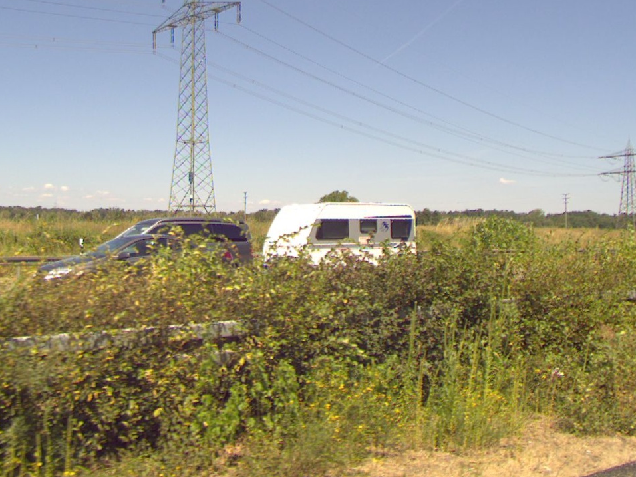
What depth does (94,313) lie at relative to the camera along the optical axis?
159 inches

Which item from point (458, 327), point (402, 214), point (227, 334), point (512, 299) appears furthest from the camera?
point (402, 214)

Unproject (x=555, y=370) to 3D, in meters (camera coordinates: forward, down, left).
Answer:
(5.81, 1.03, -1.91)

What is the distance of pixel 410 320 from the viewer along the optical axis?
5.50m

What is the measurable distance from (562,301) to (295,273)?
2.97 m

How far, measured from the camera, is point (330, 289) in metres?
5.21

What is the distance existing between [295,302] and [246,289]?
55 cm

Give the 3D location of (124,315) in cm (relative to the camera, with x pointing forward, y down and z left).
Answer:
(369, 43, 112)

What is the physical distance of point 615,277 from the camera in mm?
7078

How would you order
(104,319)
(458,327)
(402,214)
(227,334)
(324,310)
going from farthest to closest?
(402,214) → (458,327) → (324,310) → (227,334) → (104,319)

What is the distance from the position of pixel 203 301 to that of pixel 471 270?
2667 mm

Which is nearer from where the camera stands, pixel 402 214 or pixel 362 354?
pixel 362 354

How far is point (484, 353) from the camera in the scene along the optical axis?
5155mm

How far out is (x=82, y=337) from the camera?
12.2 feet

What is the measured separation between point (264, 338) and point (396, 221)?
19.3 metres

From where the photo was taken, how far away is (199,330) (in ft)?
14.3

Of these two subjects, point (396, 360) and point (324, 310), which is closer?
point (324, 310)

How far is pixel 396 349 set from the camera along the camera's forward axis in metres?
5.40

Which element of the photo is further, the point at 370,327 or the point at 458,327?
the point at 458,327

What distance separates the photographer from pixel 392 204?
2316 cm

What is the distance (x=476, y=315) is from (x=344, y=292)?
1656mm

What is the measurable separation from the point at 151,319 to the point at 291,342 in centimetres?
123

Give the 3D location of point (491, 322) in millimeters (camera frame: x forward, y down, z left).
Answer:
(6241, 718, -1520)
